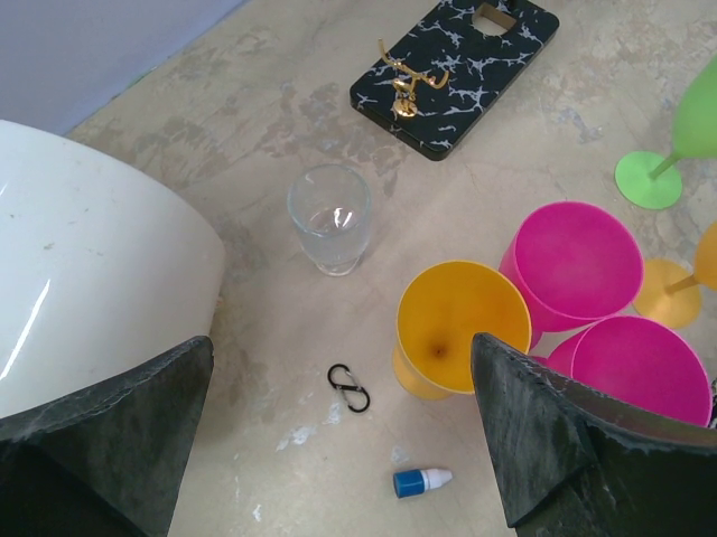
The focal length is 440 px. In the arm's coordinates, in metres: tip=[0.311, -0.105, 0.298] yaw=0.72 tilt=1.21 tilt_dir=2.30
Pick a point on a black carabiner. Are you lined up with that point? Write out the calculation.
Black carabiner: pixel (354, 386)
Spot straight below the gripper: (362, 408)
Gap right in the picture ≈ -0.007 m
Gap up in the picture ≈ 0.021 m
Picture right, in the arm's axes = (cos(yaw), sin(yaw)) = (cos(0.72), sin(0.72)) = (0.752, 0.659)
Picture up, in the arm's axes = (-sin(yaw), cos(yaw)) = (-0.659, 0.752)
Move = gap right × picture right + gap up × picture up = -0.007 × (0.752, 0.659) + 0.021 × (-0.659, 0.752) = (-0.019, 0.011) m
New position = tip + move = (0.311, -0.105) + (-0.019, 0.011) = (0.292, -0.094) m
Length of the move = √((-0.019)² + 0.011²) = 0.022 m
Lined up (within 0.02 m)? 0.022 ≥ 0.02, so no
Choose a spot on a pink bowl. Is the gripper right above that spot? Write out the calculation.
Pink bowl: pixel (571, 260)
Spot straight below the gripper: (362, 408)
Gap right in the picture ≈ 0.165 m
Gap up in the picture ≈ 0.100 m
Picture right, in the arm's axes = (cos(yaw), sin(yaw)) = (cos(0.72), sin(0.72)) = (0.752, 0.659)
Picture up, in the arm's axes = (-sin(yaw), cos(yaw)) = (-0.659, 0.752)
Move = gap right × picture right + gap up × picture up = 0.165 × (0.752, 0.659) + 0.100 × (-0.659, 0.752) = (0.058, 0.184) m
New position = tip + move = (0.311, -0.105) + (0.058, 0.184) = (0.369, 0.079) m
Length of the move = √(0.058² + 0.184²) = 0.193 m
Lined up (within 0.02 m)? 0.193 ≥ 0.02, so no
